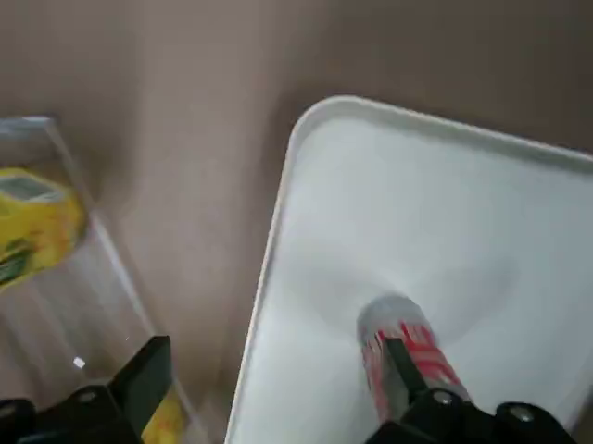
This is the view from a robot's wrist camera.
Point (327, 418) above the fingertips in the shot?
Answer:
No
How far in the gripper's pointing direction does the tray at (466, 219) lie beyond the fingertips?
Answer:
0.090 m
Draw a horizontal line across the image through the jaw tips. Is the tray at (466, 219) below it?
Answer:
No
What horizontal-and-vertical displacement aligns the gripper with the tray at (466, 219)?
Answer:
Right 0.119 m / up 0.045 m
